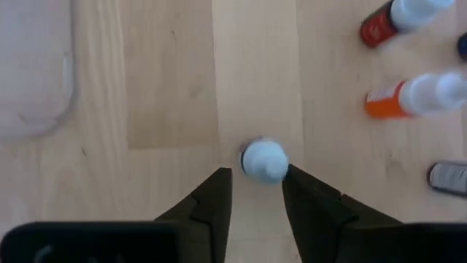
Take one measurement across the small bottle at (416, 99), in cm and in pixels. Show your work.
Actual size: about 1.5 cm
Edge pixels: (413, 79), (419, 114)
Size in the image = sqrt((419 - 413)^2 + (114 - 79)^2) = 36 px
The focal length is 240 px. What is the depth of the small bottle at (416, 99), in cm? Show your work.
Distance = focal length * actual size / size in the image = 240 * 1.5 / 36 = 10.0 cm
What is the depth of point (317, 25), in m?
0.129
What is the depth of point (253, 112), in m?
0.125
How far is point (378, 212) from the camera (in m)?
0.062
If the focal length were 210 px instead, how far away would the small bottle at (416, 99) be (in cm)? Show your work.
Distance = focal length * actual size / size in the image = 210 * 1.5 / 36 = 8.8 cm
